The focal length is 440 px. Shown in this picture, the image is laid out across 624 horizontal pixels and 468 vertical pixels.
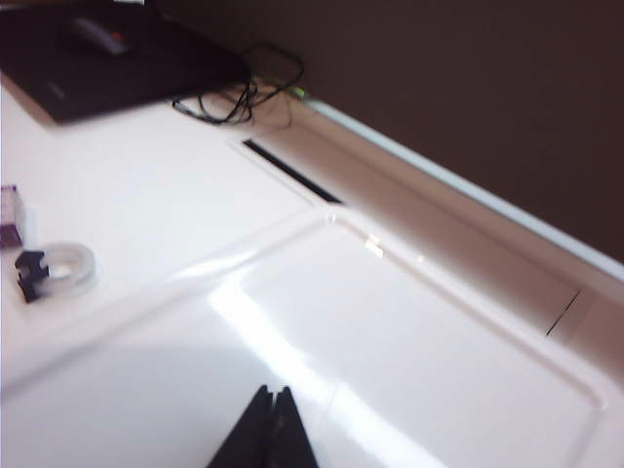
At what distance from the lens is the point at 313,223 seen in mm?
423

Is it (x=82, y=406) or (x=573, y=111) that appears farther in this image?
(x=573, y=111)

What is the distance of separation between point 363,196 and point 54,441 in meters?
0.332

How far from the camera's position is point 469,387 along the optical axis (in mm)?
308

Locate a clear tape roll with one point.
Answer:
(59,265)

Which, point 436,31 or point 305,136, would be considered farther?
point 305,136

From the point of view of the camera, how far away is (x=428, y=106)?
0.470 meters

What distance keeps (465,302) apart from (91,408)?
0.923 feet

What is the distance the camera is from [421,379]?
1.013 feet

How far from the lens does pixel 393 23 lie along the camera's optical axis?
0.455 metres

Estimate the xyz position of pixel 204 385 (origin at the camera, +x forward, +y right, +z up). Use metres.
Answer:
(0.286, -0.073, -0.098)

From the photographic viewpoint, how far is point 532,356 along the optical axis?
1.100 ft

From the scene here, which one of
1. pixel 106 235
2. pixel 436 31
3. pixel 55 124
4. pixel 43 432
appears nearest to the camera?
pixel 43 432

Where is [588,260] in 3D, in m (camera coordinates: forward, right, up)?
(0.429, 0.261, -0.027)

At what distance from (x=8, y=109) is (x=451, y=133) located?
1.638 feet

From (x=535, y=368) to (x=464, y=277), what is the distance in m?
0.093

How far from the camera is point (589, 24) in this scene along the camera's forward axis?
13.13 inches

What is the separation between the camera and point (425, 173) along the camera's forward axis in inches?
20.38
